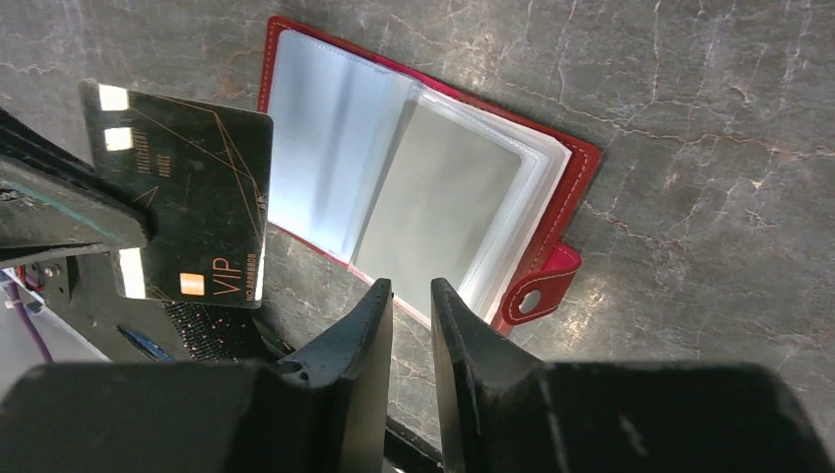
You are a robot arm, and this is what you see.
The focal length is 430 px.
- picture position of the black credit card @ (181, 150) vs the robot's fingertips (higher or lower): Higher
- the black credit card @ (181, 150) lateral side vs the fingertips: Left
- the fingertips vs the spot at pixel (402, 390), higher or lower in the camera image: Higher
